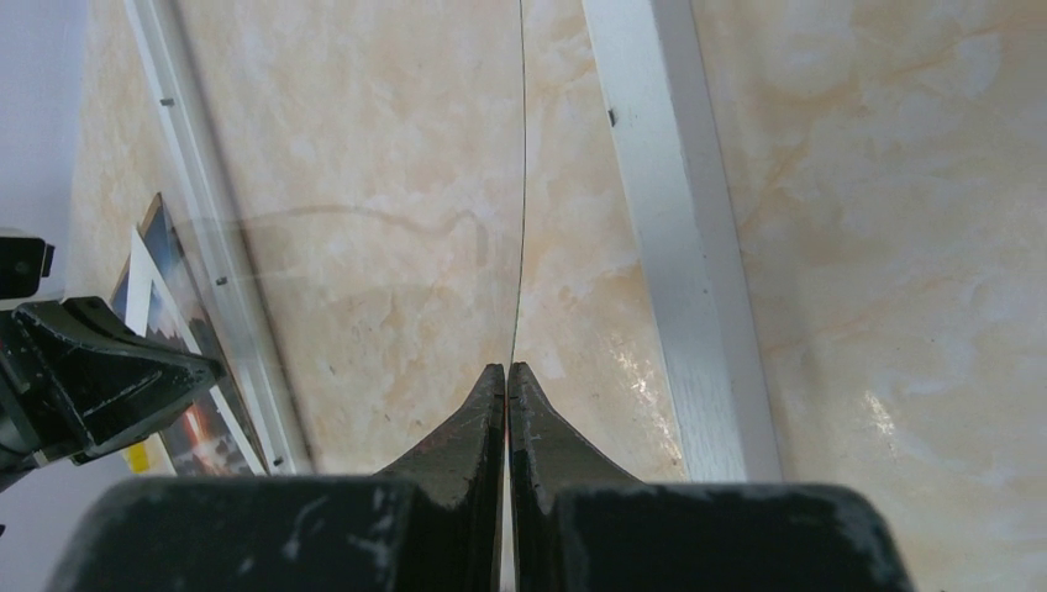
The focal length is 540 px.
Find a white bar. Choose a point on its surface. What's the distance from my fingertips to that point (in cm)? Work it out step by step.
Where the fingertips would meet: pixel (509, 373), depth ~ 14.9 cm
White bar: pixel (641, 30), depth ~ 14.4 cm
Forward = object depth - fingertip depth = 14.4 - 14.9 = -0.5 cm
Right of the fingertips ~ 3.6 cm
Down from the fingertips ~ -9.4 cm
Distance = sqrt(forward**2 + right**2 + down**2) = sqrt((-0.5)**2 + 3.6**2 + (-9.4)**2) = 10.1 cm
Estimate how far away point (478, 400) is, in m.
0.111
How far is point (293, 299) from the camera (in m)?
0.346
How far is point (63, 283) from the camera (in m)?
0.835
